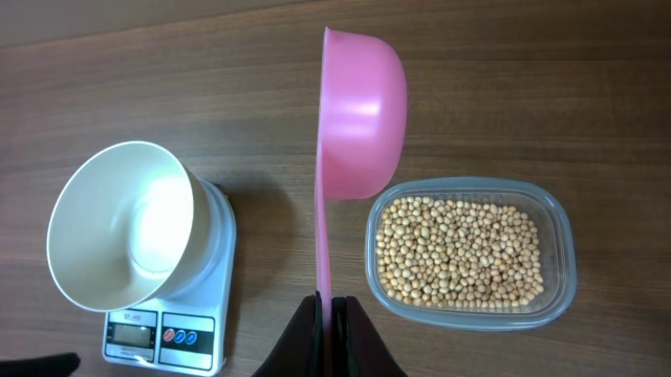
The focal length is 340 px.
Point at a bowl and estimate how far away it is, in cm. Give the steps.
Pixel: (472, 189)
Endpoints: (365, 253), (574, 253)
Size in pixels = 574 - 365 = 209 px
Physical size ≈ 16.0 cm
Depth = focal length · physical size / size in pixels = 340 · 16.0 / 209 = 26.0 cm
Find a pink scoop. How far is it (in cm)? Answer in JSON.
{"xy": [364, 93], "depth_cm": 11.5}
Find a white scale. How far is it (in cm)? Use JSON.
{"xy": [164, 334], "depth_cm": 37.3}
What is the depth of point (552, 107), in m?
0.36
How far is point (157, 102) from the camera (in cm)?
49.3
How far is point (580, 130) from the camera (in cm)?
34.6
